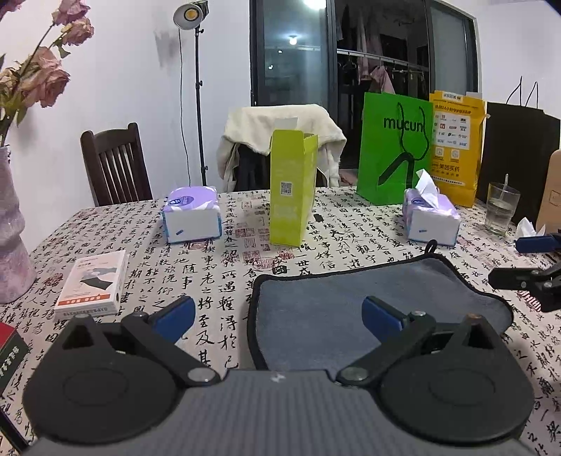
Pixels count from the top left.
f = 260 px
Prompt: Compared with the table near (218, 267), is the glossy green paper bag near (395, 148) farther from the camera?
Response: yes

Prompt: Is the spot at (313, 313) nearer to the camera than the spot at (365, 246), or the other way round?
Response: the spot at (313, 313)

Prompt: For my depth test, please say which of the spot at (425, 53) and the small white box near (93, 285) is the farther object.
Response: the spot at (425, 53)

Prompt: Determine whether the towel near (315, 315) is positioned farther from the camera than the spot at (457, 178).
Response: no

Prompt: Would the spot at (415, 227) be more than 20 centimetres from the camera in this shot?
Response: yes

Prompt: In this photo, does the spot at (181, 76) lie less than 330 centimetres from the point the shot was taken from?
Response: yes

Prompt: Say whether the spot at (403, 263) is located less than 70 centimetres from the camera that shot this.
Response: yes

